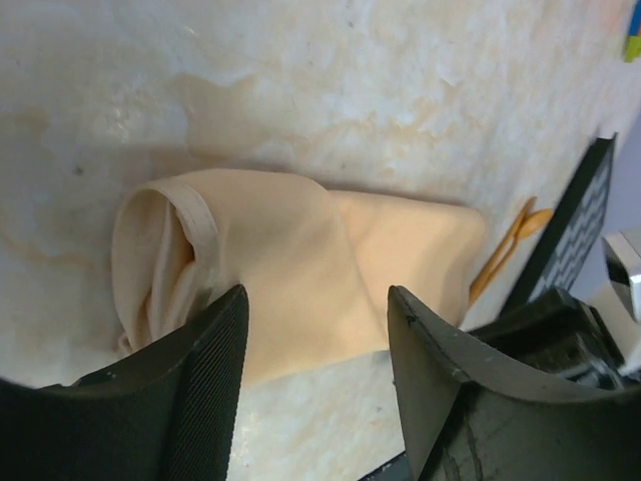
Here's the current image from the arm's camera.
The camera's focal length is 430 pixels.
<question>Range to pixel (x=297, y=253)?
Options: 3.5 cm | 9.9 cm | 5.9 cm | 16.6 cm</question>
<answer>16.6 cm</answer>
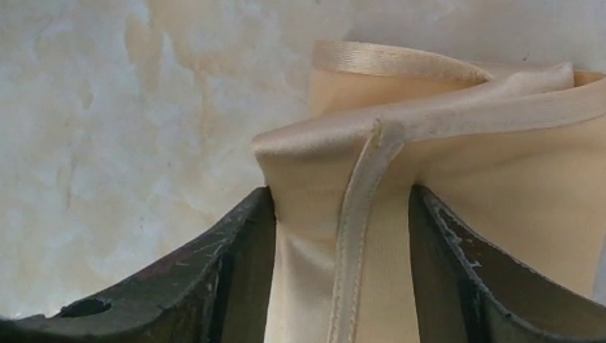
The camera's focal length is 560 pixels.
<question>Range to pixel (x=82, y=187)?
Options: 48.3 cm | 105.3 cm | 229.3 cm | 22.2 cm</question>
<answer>22.2 cm</answer>
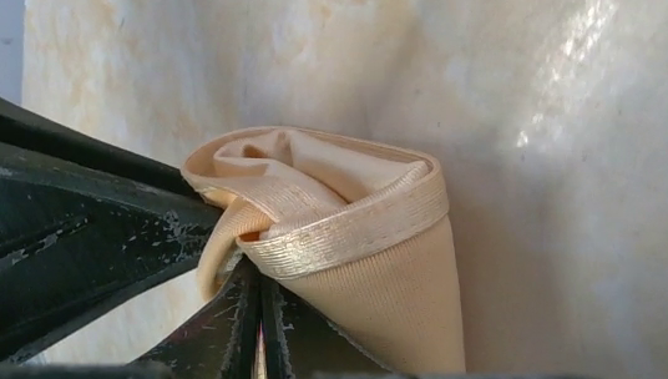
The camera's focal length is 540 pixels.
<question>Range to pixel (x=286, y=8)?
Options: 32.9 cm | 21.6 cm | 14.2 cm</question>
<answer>14.2 cm</answer>
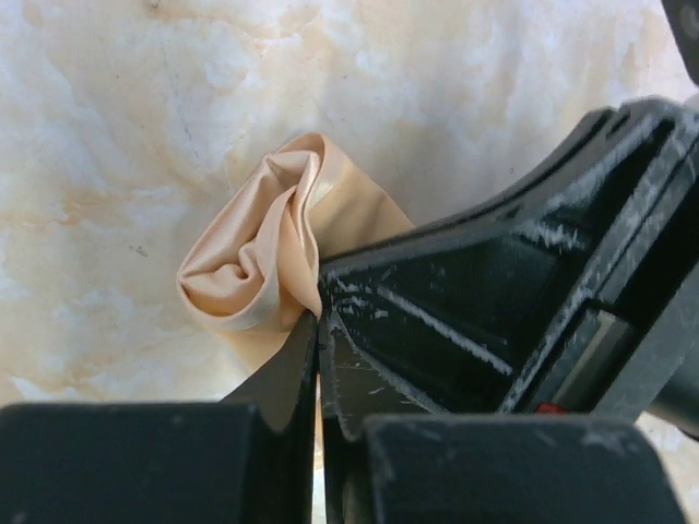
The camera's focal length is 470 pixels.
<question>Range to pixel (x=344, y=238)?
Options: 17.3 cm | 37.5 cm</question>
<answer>17.3 cm</answer>
